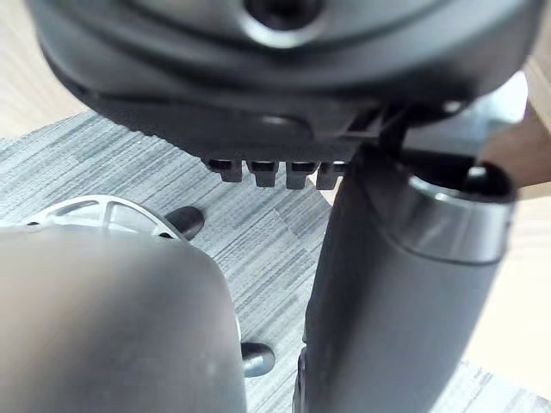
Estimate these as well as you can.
Input: Could you estimate how far the surface at (339, 321) is from the camera? In cm, please. Roughly is fine. Digits only.
Output: 6
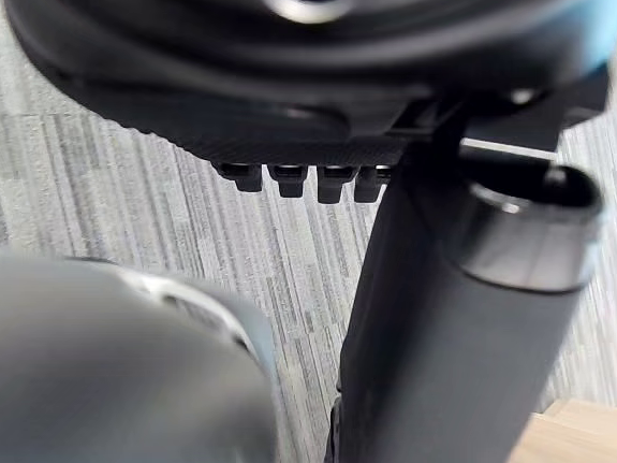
Input: Could you estimate how far the surface at (197, 337) is from the camera? In cm, please. Roughly is fine. Digits only.
Output: 14
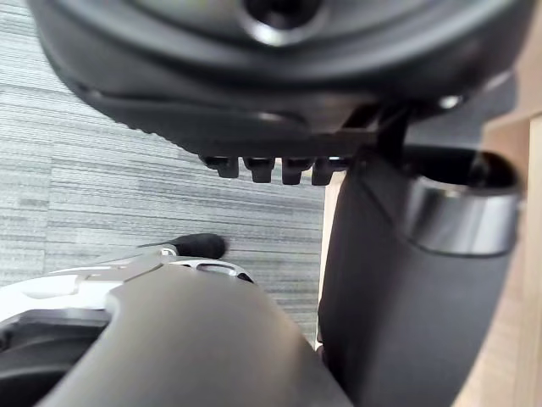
Input: Could you estimate how far the surface at (64, 262) is from the camera? In cm, please. Roughly is fine. Digits only.
Output: 50
